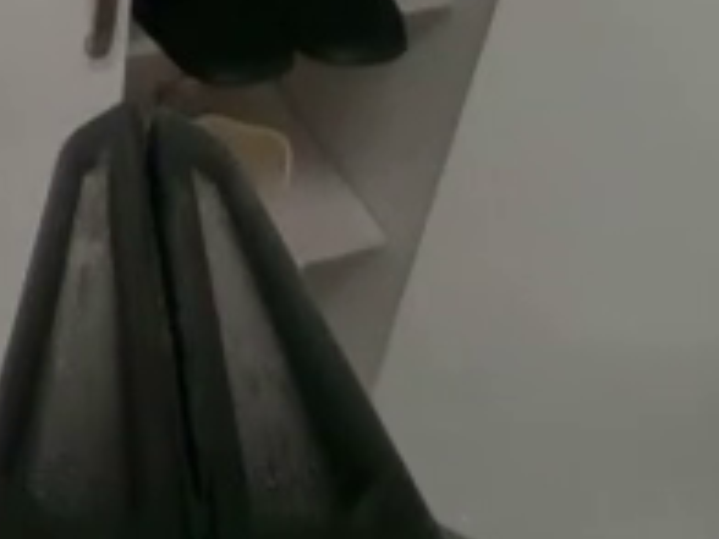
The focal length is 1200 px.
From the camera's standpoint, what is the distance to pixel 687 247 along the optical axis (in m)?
0.674

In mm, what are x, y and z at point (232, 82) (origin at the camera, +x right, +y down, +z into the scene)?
(-61, -89, 581)

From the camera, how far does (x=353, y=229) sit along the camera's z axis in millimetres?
811

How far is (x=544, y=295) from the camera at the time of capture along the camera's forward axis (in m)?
0.726

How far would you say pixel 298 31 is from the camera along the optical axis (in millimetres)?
612

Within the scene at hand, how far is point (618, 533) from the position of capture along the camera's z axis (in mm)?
826

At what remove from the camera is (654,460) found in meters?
0.775

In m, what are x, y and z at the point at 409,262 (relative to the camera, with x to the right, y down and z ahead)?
(0.026, -0.005, 0.781)

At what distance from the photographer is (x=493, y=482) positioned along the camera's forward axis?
0.838 meters

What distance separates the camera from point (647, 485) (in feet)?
2.594

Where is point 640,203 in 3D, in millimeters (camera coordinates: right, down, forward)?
(135, -35, 667)

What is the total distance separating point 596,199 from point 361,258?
196mm

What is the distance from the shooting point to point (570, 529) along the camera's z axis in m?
0.840
